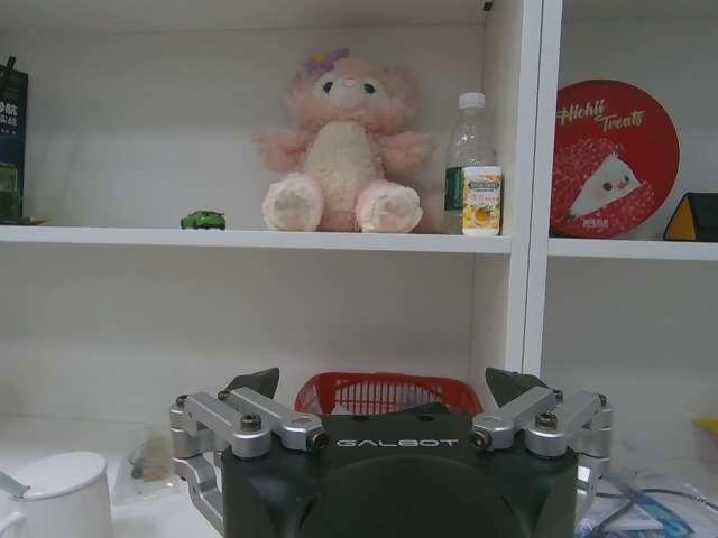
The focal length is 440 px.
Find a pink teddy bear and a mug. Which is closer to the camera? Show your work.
Pink teddy bear: pixel (350, 105), depth ~ 59.1 cm
Mug: pixel (65, 501), depth ~ 42.2 cm
Compare the depths: 42.2 < 59.1
Closer: mug
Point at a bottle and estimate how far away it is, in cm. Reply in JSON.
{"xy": [467, 145], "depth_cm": 55.4}
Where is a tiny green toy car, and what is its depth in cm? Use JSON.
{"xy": [200, 219], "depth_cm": 55.0}
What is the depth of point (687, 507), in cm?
53.1
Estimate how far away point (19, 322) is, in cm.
78.8
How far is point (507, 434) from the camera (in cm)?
13.2
